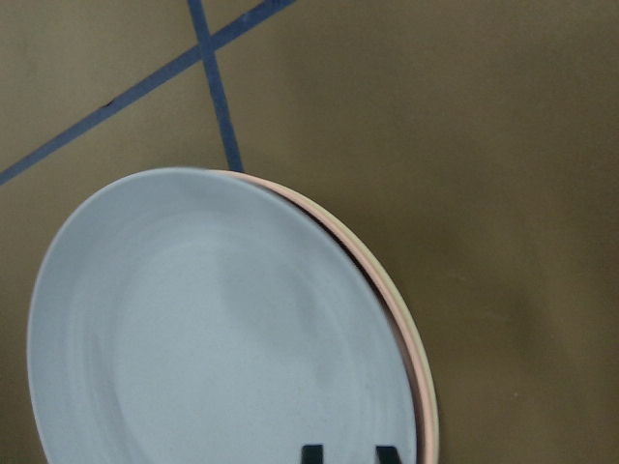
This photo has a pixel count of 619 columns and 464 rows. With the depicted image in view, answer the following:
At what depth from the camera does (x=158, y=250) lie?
255 mm

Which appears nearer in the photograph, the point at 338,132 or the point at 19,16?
the point at 338,132

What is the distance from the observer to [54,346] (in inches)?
10.63

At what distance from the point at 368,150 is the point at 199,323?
13.1cm

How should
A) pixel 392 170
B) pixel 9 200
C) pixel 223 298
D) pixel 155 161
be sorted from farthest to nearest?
pixel 9 200 → pixel 155 161 → pixel 223 298 → pixel 392 170

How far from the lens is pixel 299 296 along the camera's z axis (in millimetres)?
218

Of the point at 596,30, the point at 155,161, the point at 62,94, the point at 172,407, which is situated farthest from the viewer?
the point at 62,94

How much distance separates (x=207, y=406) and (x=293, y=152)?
0.148 m

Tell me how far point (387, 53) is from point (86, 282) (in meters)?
0.211

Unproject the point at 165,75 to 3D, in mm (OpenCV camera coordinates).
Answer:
(-90, -97, 279)

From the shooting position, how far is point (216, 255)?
24.0cm

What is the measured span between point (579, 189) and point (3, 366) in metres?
0.458

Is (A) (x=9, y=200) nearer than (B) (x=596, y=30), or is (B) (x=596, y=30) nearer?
(B) (x=596, y=30)

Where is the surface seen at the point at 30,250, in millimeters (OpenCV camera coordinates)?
(-227, 16, 362)

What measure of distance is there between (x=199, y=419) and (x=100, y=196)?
0.135 m

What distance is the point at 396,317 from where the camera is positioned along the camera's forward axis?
0.623 feet

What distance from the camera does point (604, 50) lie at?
0.169 meters

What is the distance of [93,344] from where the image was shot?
0.273 meters

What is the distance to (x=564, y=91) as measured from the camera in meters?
0.177

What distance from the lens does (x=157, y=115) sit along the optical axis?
28.4 centimetres

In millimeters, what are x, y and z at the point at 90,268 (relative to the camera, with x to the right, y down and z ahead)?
(-129, 22, 261)

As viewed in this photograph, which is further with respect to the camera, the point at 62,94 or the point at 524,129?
the point at 62,94

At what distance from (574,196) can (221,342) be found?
0.183 m
